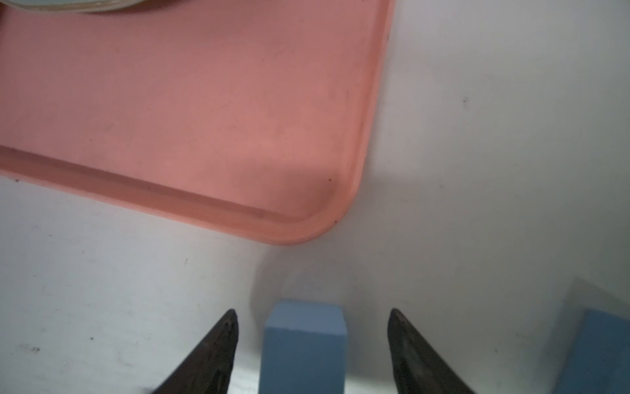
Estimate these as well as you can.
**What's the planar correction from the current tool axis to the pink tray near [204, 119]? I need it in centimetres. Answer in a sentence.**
In gripper coordinates, pointing the fingers straight at the pink tray near [204, 119] calls for a shift of 5.8 cm to the left and 6.9 cm up.

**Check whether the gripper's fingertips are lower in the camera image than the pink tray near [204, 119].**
Yes.

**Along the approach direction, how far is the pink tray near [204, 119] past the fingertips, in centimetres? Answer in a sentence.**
Projected onto the approach axis, the distance from the fingertips to the pink tray near [204, 119] comes to 5.7 cm.

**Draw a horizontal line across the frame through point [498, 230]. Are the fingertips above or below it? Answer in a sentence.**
In the frame, the fingertips are below point [498, 230].

